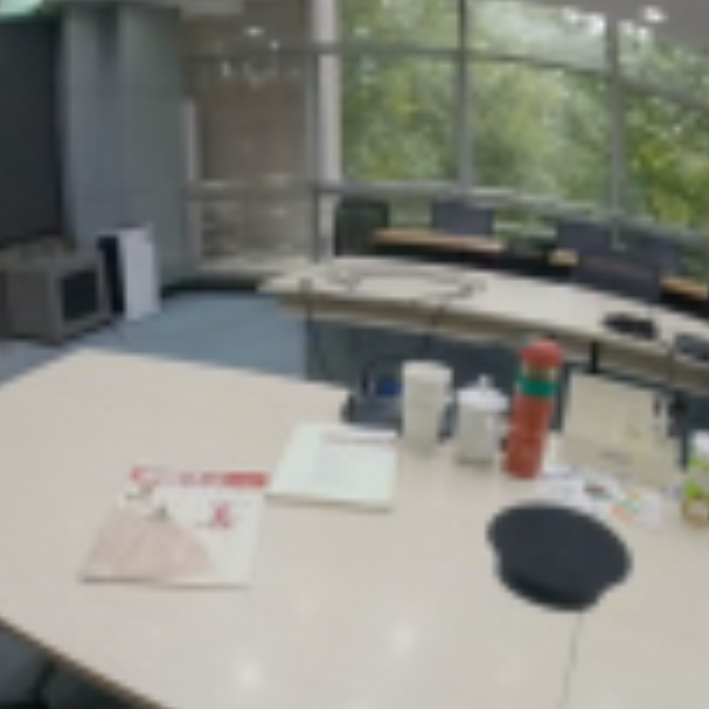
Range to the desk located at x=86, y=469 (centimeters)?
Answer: 93.2 cm
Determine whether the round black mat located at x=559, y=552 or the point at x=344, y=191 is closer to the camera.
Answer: The round black mat located at x=559, y=552
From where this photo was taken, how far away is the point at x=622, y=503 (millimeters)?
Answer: 909 mm
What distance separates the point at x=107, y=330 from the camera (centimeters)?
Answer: 453.6 cm
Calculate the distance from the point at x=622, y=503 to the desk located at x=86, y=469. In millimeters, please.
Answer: 889 mm
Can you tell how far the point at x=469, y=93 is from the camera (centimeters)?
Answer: 522.9 cm
